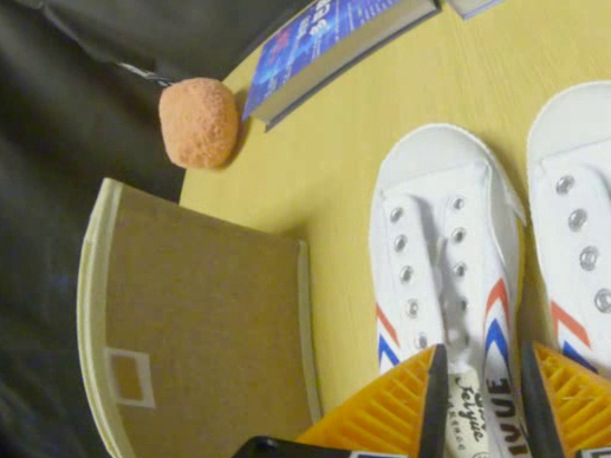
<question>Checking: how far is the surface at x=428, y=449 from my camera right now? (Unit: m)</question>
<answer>Its depth is about 0.081 m.</answer>
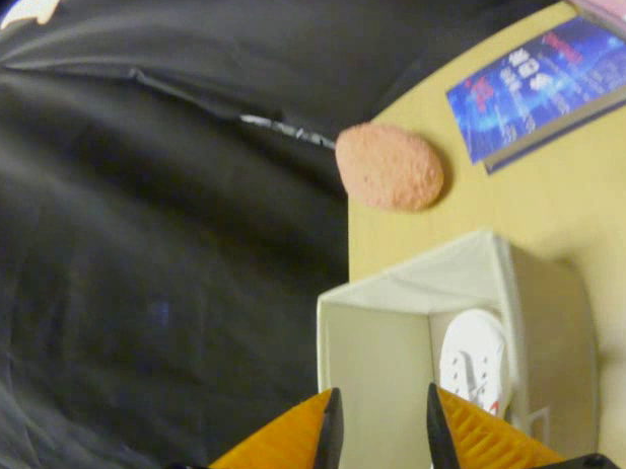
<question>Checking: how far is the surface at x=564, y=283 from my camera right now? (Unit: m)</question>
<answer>Its depth is about 0.196 m.</answer>
